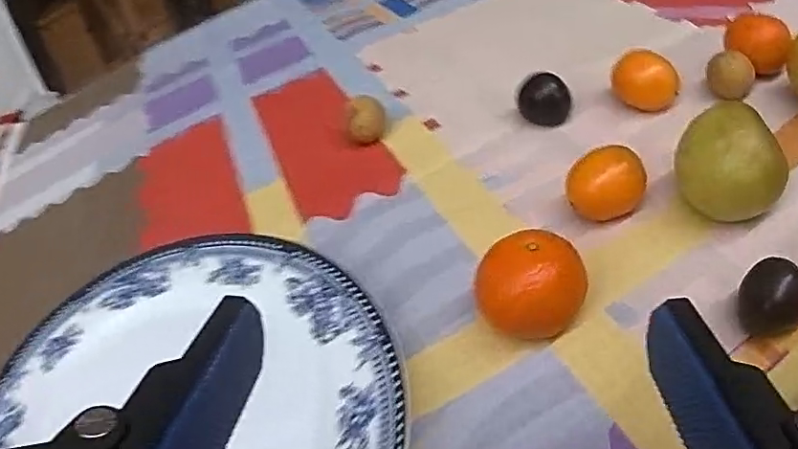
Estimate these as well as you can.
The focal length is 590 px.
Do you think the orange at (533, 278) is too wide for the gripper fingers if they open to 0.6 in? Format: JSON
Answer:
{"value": true}
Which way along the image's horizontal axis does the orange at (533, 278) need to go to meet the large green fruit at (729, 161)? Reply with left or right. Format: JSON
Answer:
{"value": "right"}
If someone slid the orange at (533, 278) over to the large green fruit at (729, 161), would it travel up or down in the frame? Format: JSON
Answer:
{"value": "up"}
